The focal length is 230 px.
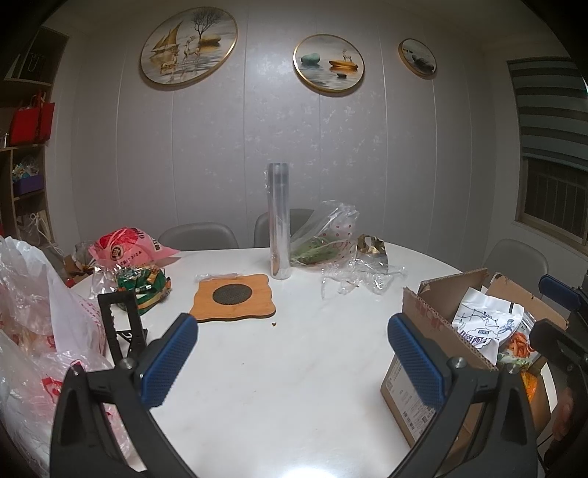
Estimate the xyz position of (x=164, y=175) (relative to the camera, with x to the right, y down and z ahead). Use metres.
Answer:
(-0.716, -0.405, 1.065)

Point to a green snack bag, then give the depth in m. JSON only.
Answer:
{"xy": [144, 285], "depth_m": 0.434}

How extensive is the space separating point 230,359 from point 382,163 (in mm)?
1265

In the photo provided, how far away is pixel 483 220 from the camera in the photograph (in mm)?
1422

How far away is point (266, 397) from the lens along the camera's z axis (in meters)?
0.27

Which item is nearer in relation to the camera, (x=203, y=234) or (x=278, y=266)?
(x=278, y=266)

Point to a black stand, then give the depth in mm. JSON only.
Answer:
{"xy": [117, 324], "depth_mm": 380}

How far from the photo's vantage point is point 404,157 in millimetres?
1185

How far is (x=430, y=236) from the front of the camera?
1.40 m

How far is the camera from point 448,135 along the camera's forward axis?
1.14m

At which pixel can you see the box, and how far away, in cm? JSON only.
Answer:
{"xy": [434, 324], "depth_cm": 15.6}

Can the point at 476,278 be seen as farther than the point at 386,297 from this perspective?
No

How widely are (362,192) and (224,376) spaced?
3.903 feet

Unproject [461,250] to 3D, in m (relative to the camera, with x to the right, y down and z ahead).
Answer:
(1.397, 0.019, 1.495)

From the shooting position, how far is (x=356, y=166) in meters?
1.18

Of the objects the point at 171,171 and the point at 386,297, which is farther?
the point at 171,171

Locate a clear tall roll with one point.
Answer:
(279, 221)

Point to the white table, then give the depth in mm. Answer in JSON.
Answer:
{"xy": [286, 368], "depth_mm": 325}

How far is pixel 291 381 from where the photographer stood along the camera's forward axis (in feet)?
0.98

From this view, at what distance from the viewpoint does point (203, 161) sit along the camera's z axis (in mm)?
1076

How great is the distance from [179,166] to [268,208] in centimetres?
82.4

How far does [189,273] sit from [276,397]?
0.49m

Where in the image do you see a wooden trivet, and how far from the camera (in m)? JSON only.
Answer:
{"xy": [235, 298], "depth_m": 0.506}
